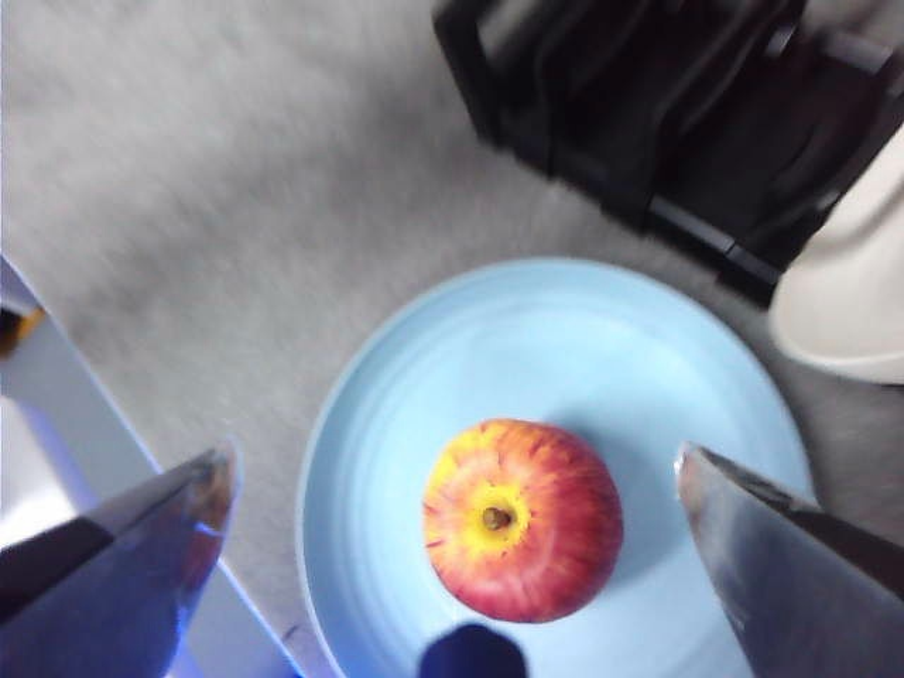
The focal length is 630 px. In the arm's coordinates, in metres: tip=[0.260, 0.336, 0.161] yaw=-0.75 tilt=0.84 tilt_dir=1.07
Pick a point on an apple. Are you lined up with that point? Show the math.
Apple: pixel (523, 519)
Spot straight below the gripper: (522, 519)
Offset right in the image ≈ 0.001 m
Offset up in the image ≈ 0.001 m
Image right, in the arm's axes = (cos(yaw), sin(yaw)) = (cos(-0.75), sin(-0.75)) = (0.732, -0.682)
Image up, in the arm's axes = (-sin(yaw), cos(yaw)) = (0.682, 0.732)
Move = offset right × image right + offset up × image up = 0.001 × (0.732, -0.682) + 0.001 × (0.682, 0.732) = (0.001, 0.000) m
Goal = tip + move = (0.260, 0.336) + (0.001, 0.000) = (0.261, 0.336) m
Length of the move = √(0.001² + 0.000²) = 0.001 m
Lined up (within 0.02 m)? 0.001 < 0.02, so yes
